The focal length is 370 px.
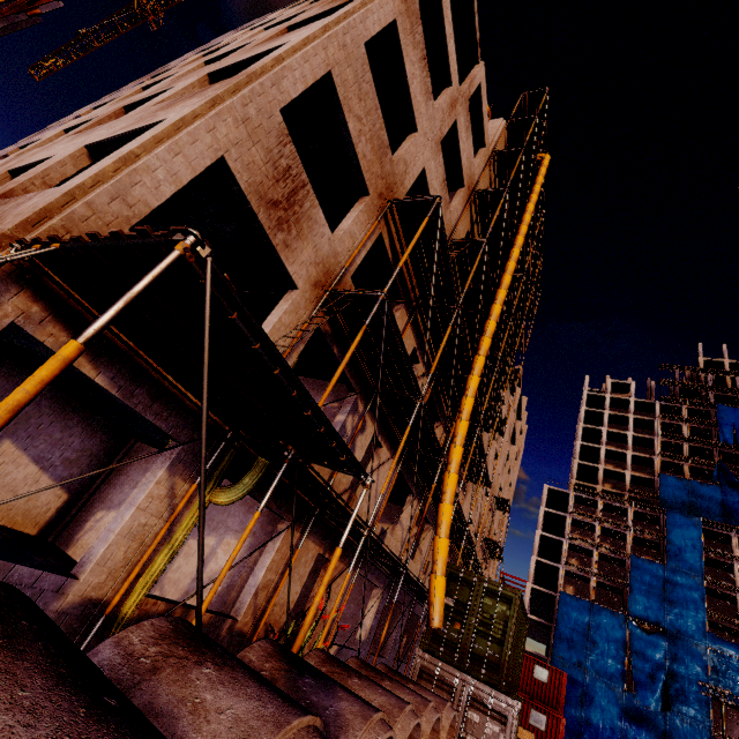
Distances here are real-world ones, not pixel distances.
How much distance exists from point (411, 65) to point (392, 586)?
18734mm

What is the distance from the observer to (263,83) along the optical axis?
6750mm

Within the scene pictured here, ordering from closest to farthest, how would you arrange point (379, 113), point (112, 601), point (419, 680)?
point (112, 601), point (419, 680), point (379, 113)

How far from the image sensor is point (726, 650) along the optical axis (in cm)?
4391

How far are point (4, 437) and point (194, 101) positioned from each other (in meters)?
10.5

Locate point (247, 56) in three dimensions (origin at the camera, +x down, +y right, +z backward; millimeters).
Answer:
(-7609, -2957, -8969)

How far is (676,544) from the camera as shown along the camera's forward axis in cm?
5166

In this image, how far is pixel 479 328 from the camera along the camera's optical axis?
19.1 m

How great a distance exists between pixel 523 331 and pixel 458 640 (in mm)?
21813

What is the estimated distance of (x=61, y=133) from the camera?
13.4m

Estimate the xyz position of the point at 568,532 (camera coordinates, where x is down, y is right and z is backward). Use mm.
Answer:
(25633, 31249, -57969)

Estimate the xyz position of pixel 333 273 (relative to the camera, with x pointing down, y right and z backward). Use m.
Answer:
(-2.43, -0.92, -9.31)

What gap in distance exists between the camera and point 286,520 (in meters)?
9.04

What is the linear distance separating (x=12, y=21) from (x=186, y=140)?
136 feet

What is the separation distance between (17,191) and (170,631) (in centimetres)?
839

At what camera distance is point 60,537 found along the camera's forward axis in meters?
11.7

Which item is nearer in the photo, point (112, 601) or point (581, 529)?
point (112, 601)

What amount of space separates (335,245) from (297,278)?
5.51 feet

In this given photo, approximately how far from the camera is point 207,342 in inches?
105

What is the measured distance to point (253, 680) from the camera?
208cm

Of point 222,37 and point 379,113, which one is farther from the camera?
point 222,37

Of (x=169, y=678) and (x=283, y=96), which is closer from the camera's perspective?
(x=169, y=678)

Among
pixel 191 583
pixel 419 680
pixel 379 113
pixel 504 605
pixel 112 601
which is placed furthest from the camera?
pixel 504 605
